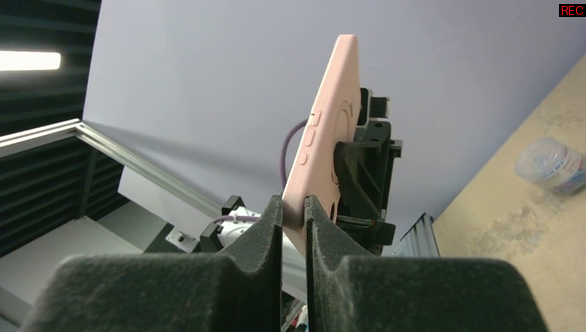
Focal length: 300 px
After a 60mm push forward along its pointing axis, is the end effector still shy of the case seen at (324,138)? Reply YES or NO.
NO
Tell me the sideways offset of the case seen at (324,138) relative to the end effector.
16mm right
